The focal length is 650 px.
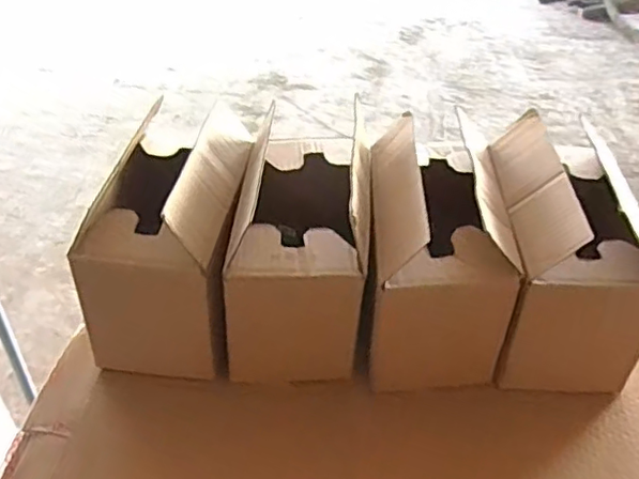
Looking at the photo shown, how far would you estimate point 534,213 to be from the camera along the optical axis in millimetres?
638

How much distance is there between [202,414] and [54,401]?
0.15 m

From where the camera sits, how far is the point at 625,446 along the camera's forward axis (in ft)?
2.13

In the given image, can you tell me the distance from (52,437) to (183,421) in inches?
5.33

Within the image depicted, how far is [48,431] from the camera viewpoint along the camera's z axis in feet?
2.05

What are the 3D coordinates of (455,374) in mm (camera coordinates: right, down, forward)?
(144, 144, 698)

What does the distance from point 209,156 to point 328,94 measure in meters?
2.19

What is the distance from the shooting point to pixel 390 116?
2551 mm

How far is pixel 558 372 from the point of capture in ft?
2.25

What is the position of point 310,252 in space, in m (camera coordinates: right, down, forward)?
(-0.008, 0.013, 0.611)

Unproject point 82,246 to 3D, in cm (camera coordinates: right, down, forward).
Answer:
(-21.6, 0.6, 58.7)

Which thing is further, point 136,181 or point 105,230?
point 136,181

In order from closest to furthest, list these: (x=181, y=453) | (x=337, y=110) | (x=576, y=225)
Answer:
1. (x=576, y=225)
2. (x=181, y=453)
3. (x=337, y=110)

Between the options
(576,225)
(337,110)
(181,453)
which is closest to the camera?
(576,225)

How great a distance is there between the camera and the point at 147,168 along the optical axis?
28.14 inches

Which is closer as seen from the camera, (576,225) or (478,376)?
(576,225)

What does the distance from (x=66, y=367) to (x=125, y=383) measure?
6.6 cm

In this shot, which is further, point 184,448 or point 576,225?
point 184,448

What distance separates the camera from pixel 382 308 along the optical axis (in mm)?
617

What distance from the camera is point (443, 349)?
26.18 inches

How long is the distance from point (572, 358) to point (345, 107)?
210.0cm

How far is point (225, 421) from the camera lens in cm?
71.4

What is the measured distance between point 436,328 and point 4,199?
6.327ft
